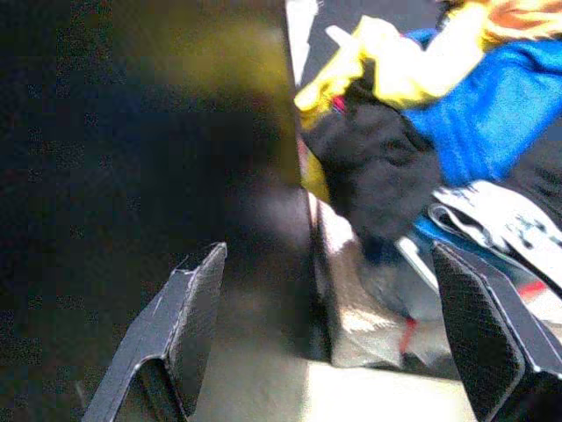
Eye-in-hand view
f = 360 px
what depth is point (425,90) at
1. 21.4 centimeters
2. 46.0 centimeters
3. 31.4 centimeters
3.
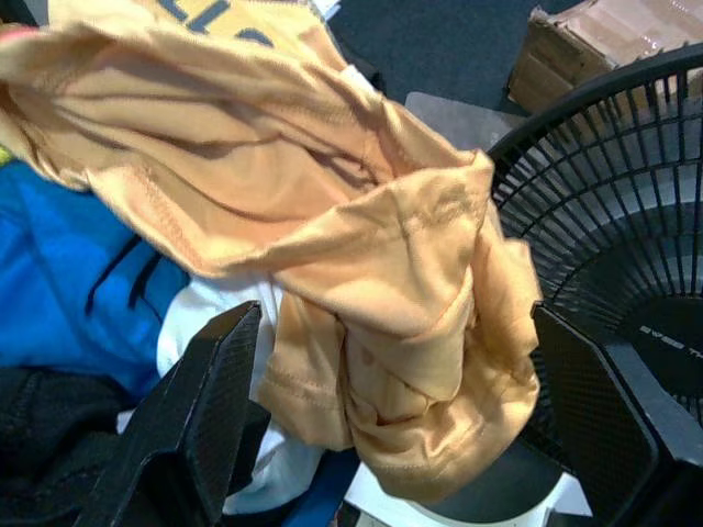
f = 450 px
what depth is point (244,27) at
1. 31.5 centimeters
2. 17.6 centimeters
2.
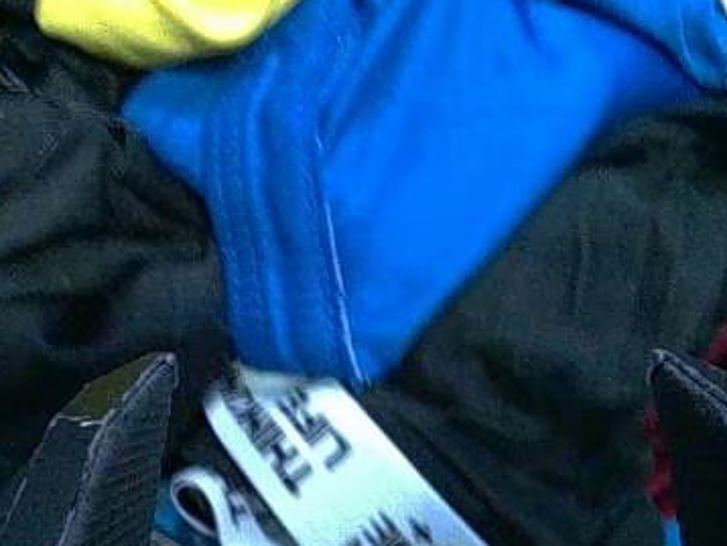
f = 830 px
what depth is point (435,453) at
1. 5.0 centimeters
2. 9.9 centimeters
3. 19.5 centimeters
3.
